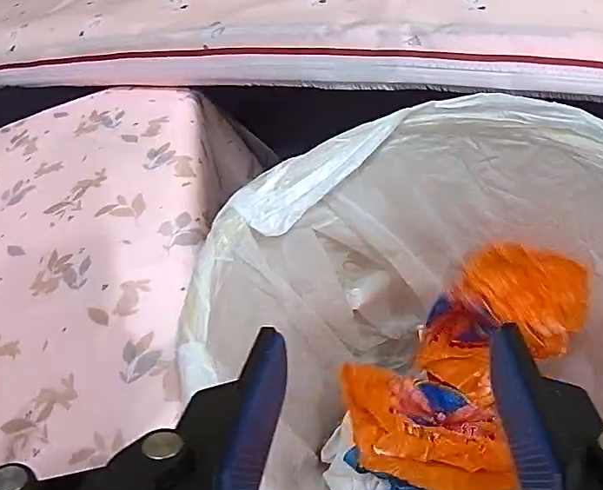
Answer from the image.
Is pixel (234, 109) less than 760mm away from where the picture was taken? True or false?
true
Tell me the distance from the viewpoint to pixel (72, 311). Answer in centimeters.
That's 27.8cm.
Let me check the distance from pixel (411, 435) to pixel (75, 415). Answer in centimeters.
It comes to 19.1cm.
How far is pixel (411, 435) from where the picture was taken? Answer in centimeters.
Its depth is about 30.6cm.
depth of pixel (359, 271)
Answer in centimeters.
Looks like 34.4cm.
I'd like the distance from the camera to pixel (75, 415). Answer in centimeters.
Pixel (75, 415) sits about 23.6cm away.
